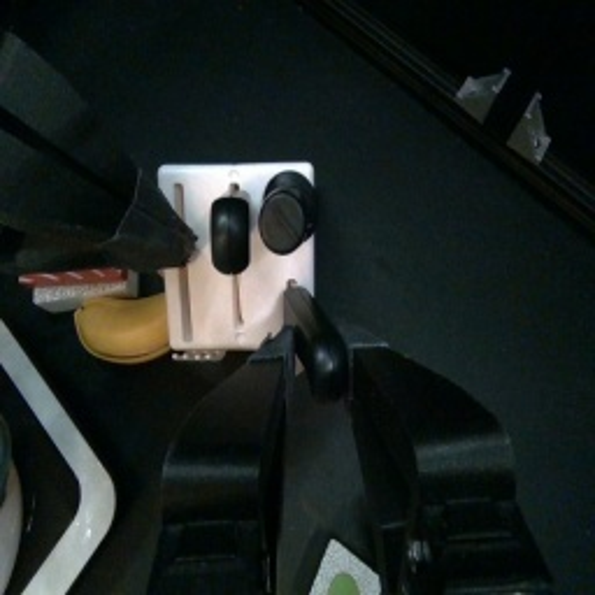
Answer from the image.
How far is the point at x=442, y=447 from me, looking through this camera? 0.072 metres
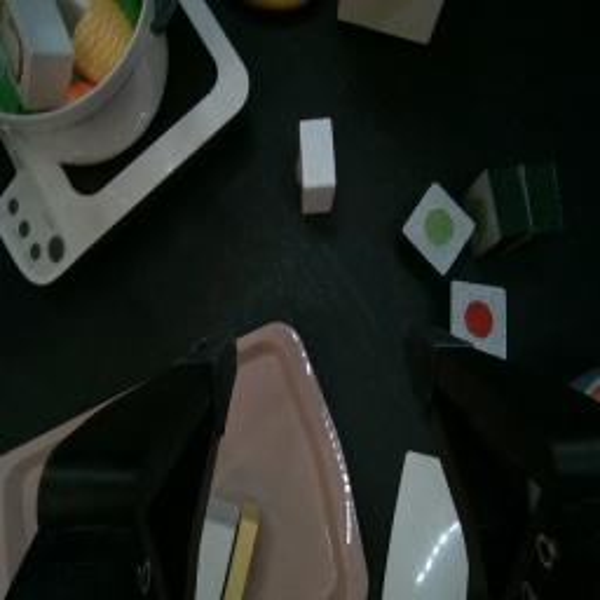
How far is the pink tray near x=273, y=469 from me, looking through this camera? 0.246 metres
